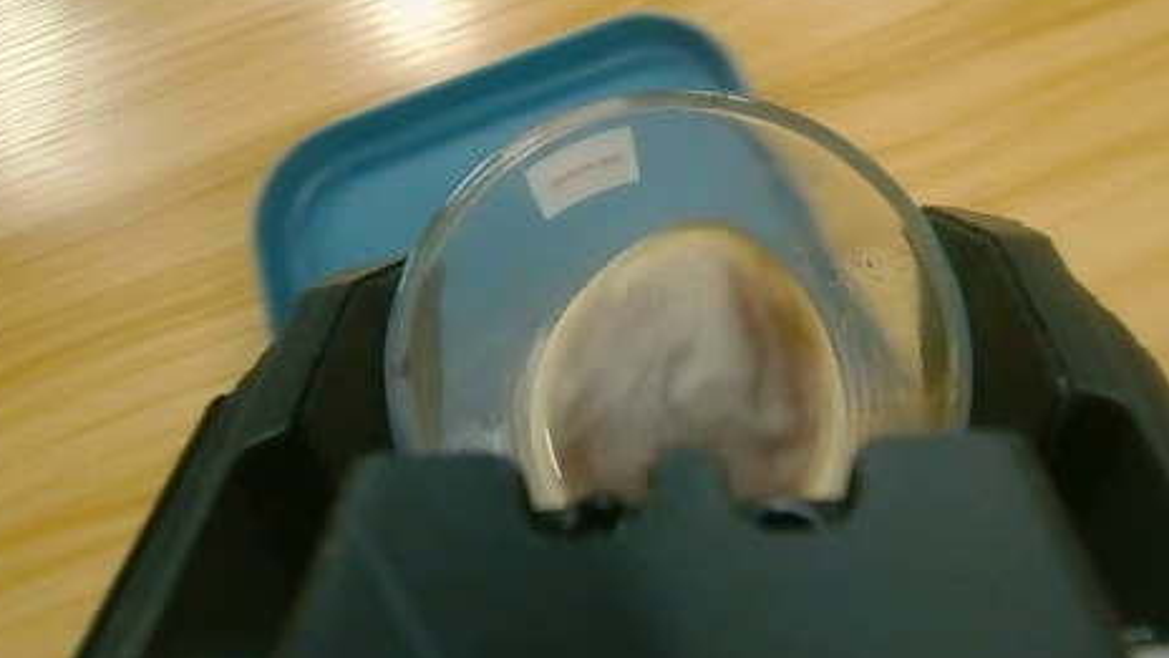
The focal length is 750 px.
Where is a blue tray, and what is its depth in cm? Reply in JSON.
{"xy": [348, 202], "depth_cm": 25.9}
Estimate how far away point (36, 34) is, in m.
0.30
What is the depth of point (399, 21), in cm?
27.8
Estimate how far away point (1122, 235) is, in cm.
22.3
